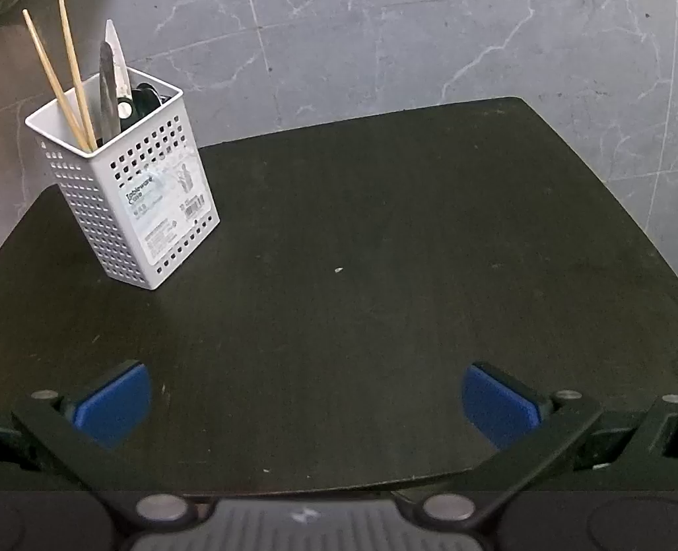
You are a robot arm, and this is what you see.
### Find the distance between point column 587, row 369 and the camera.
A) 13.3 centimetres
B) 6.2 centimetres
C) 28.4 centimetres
C

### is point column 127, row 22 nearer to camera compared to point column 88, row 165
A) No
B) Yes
A

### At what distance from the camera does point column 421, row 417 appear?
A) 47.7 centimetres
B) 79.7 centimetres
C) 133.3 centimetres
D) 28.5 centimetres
D

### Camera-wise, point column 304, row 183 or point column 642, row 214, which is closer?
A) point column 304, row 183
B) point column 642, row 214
A

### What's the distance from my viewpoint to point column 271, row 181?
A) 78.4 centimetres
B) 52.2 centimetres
B

